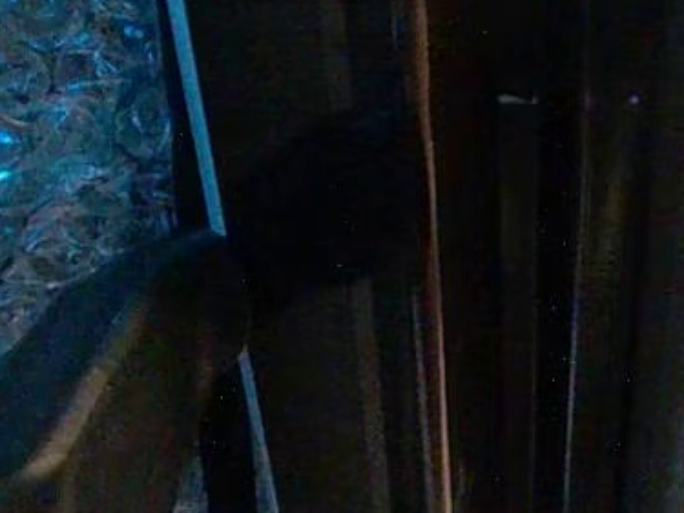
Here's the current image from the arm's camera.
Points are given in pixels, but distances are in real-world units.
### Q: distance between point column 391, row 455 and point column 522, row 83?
62 mm

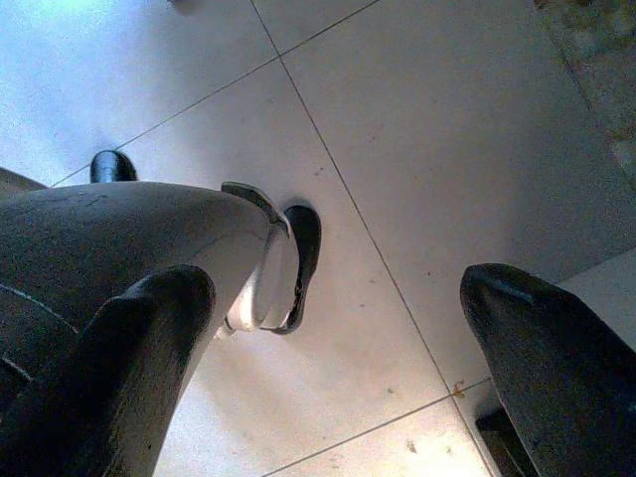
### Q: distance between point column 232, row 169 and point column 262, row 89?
128 mm

